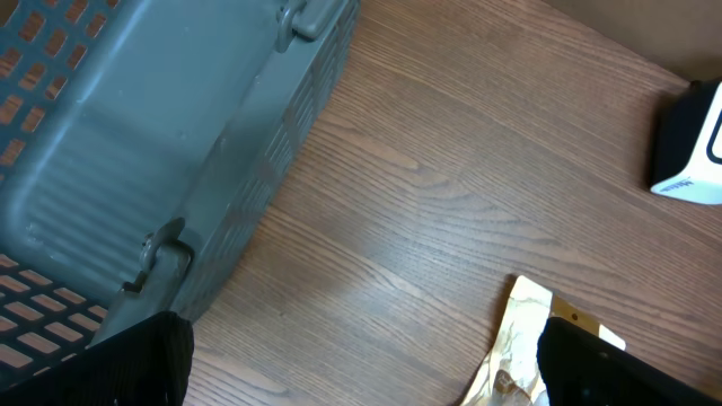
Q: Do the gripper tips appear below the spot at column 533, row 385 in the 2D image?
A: no
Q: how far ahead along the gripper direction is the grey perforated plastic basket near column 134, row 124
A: 12.7 in
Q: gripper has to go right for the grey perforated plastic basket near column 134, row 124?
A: no
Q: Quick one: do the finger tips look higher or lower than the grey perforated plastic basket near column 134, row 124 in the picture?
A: lower
